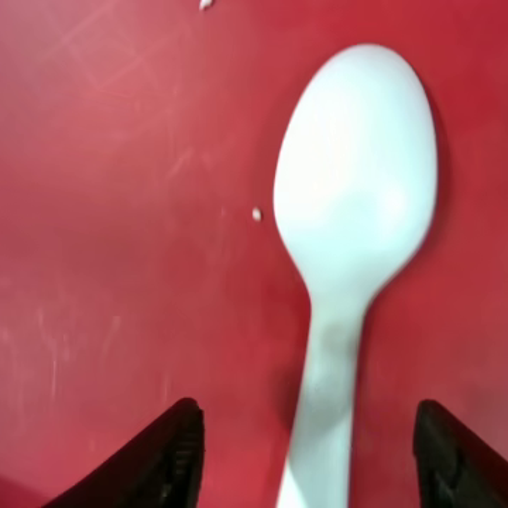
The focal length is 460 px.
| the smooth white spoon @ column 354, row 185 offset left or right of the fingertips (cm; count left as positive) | -1.0 |
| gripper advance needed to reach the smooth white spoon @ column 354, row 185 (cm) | 2.3 |
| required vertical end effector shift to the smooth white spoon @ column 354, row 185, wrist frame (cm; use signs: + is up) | 4.4 |
